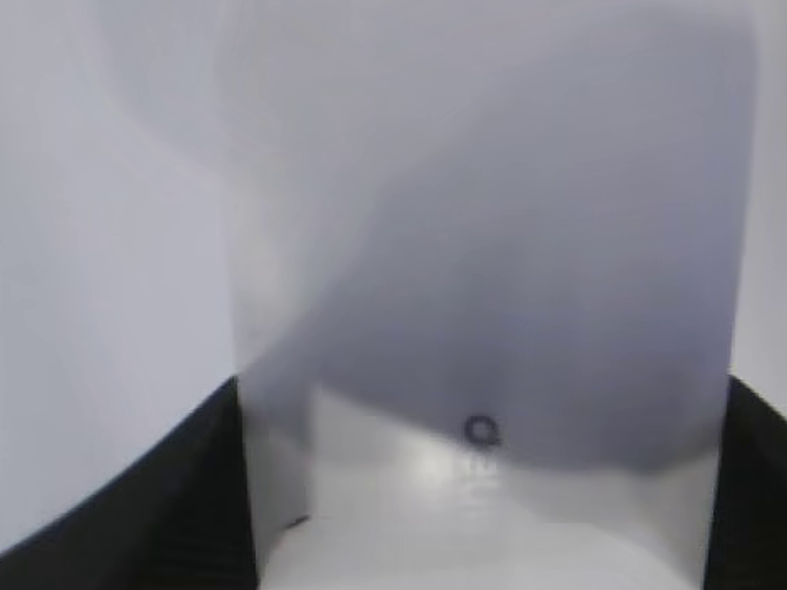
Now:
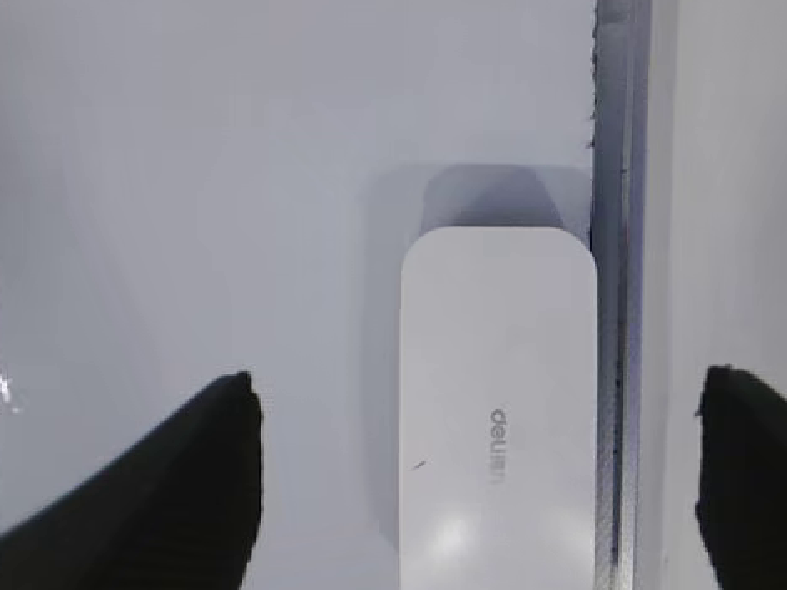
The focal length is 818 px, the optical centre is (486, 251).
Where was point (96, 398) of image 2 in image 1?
[1, 309]
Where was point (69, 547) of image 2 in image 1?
on the gripper
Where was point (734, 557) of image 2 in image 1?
on the gripper
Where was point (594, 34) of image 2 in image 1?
out of view
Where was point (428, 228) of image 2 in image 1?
hidden
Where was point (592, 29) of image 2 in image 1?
out of view
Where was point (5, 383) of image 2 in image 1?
out of view
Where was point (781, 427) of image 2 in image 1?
on the gripper
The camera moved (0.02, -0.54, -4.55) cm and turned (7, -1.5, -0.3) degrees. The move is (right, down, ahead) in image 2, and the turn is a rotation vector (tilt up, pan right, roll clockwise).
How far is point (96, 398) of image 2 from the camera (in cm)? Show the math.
Match in image 1: (1, 309)
Lens distortion: small
Without the rotation = (1, 309) rotated by (-7, 1.5, 0.3) degrees = (22, 407)
Shift in x = 22 - 96 = -74 px
Pixels from centre = 22 - 486 = -464 px
Depth = (focal length · move right - pixels from centre · move ahead) / shift = (818 · 0.02 - (-464) · (-4.55)) / (-74) = (16.36 - 2111.2) / (-74) = -2094.84 / (-74) = 28.3 cm
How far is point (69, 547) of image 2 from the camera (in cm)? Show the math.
Match in image 1: it moves with the camera, so can't triangulate
Depth by eye ≈ 7.6 cm
